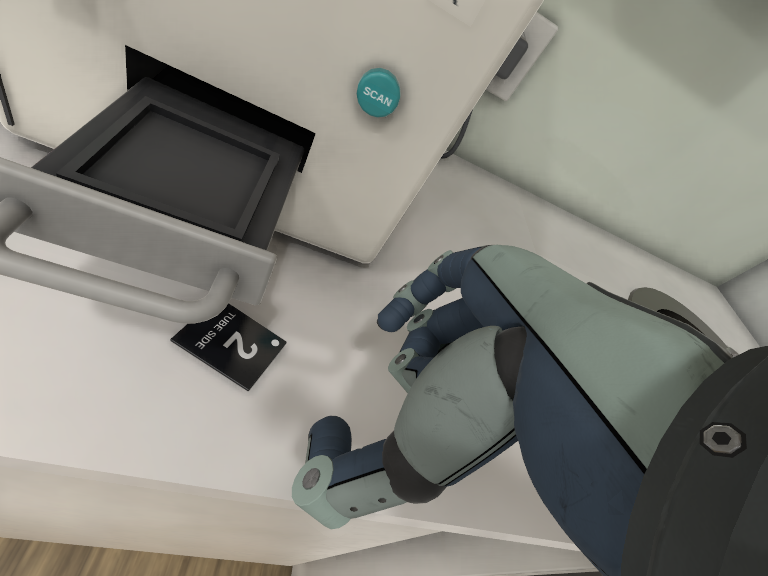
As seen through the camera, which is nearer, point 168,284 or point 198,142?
point 198,142

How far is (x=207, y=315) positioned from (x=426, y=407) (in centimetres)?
8.8

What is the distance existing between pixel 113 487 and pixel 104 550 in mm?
703

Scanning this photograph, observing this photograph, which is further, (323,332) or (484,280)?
(323,332)

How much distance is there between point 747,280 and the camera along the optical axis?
636 millimetres

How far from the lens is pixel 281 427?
198mm

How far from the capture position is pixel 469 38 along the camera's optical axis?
16.9 cm

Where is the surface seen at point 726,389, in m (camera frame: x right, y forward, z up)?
(0.043, 0.047, -0.013)

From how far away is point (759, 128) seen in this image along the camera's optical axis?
18.15 inches

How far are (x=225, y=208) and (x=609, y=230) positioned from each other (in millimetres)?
606

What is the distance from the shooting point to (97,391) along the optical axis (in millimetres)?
171

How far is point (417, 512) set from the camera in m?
0.203

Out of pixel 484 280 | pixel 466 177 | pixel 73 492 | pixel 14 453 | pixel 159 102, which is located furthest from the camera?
pixel 466 177

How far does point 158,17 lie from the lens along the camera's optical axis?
0.554 ft

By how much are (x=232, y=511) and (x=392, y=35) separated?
1.350ft

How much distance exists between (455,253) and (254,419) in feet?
0.444

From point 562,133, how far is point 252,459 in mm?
505

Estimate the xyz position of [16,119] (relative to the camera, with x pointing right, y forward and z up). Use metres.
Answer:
(-0.207, 0.209, 0.095)

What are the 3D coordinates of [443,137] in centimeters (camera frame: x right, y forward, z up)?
(3.3, 20.5, 8.3)

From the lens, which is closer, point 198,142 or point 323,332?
point 198,142

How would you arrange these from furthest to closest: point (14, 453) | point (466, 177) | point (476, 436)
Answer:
point (466, 177) > point (14, 453) > point (476, 436)

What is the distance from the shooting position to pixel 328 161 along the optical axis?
0.219 meters

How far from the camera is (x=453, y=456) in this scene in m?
0.081
